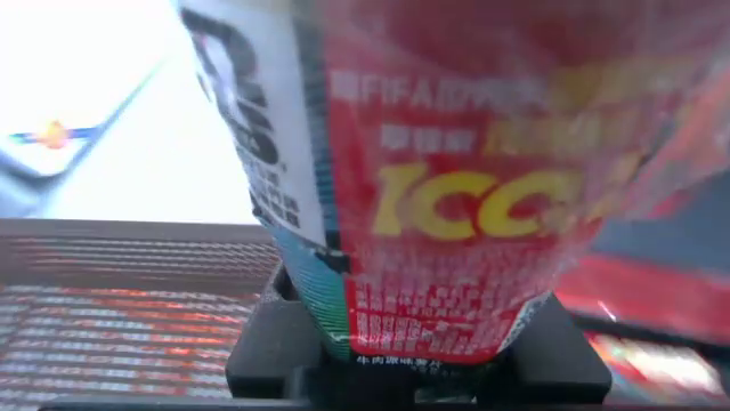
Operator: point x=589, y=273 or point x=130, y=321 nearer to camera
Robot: point x=589, y=273
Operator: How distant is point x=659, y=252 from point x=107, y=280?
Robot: 48.1 centimetres
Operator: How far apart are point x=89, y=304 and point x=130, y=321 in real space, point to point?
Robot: 5.4 centimetres
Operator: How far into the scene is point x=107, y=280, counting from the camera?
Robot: 38.3 centimetres
